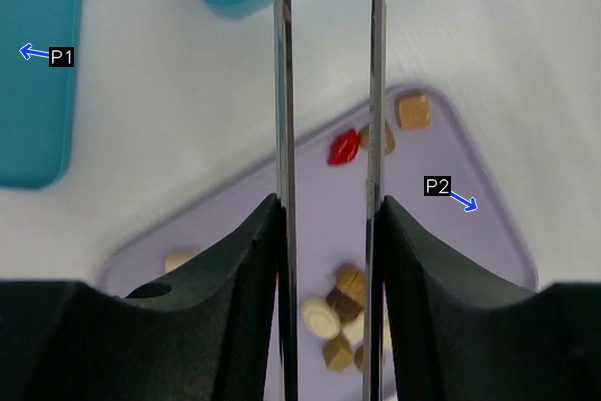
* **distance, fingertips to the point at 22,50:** 278 mm
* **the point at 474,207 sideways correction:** right: 115 mm
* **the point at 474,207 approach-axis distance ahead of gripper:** 116 mm
